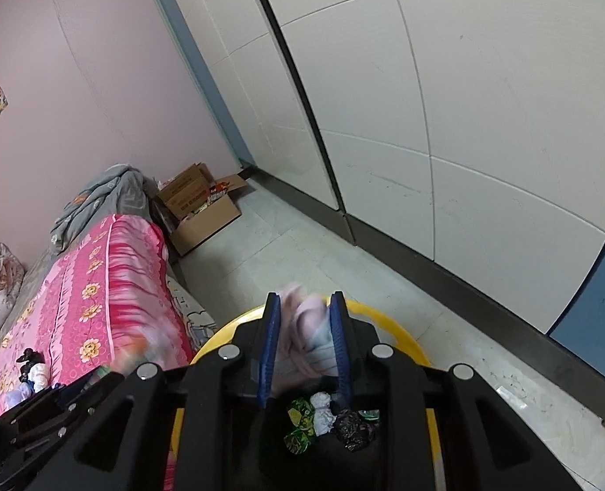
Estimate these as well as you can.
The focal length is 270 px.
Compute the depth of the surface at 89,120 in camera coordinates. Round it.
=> Approximately 1.13 meters.
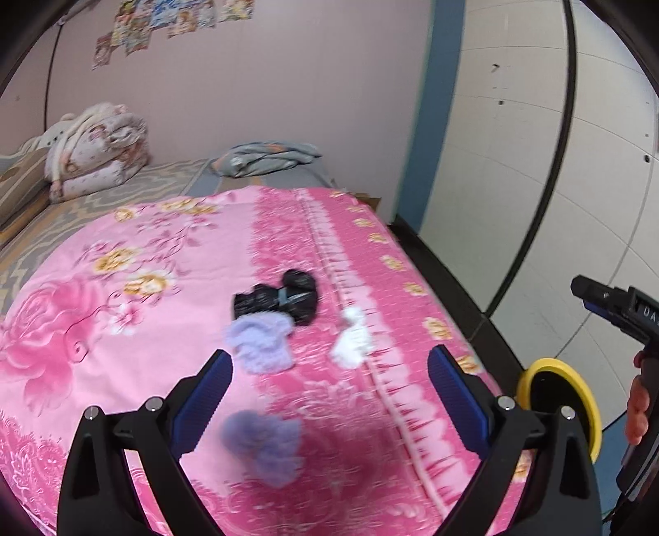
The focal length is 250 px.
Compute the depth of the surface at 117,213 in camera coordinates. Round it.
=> Approximately 0.53 meters.
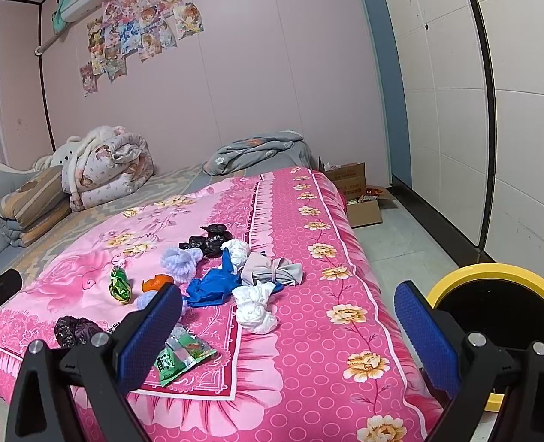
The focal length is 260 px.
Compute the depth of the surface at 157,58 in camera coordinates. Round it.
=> Approximately 1.59 meters.
